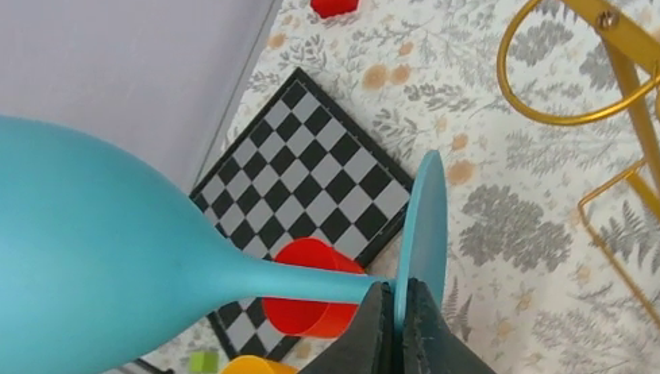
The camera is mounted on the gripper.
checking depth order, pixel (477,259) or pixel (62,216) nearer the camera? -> Pixel (62,216)
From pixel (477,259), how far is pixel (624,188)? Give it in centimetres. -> 16.3 cm
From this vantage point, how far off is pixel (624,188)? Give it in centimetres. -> 53.3 cm
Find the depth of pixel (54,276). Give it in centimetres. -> 15.1 cm
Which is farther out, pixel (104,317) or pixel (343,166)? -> Pixel (343,166)
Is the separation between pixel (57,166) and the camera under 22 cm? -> Yep
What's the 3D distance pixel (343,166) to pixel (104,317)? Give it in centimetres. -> 58.4 cm
